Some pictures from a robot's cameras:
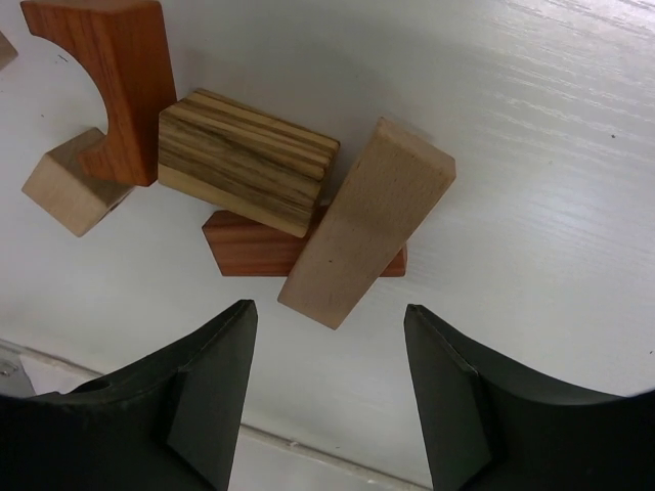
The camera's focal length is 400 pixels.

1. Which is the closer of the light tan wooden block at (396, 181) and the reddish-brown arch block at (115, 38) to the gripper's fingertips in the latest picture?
the light tan wooden block
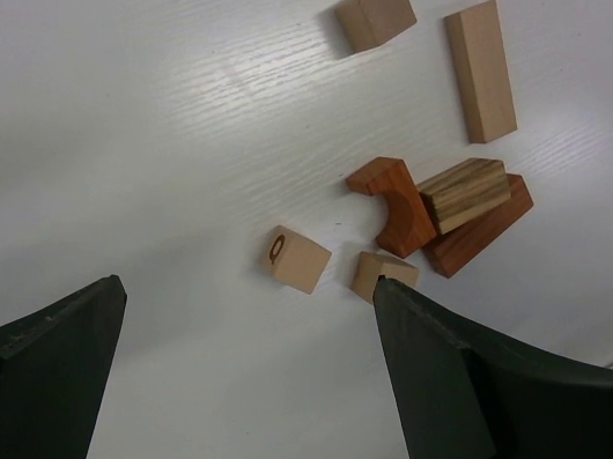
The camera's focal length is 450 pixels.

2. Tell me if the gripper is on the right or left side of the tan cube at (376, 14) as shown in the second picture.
left
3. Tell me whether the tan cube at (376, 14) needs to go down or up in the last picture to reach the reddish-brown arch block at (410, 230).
down
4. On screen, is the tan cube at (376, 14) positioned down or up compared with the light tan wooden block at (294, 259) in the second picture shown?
up
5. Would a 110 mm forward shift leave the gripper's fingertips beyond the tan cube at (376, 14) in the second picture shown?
no
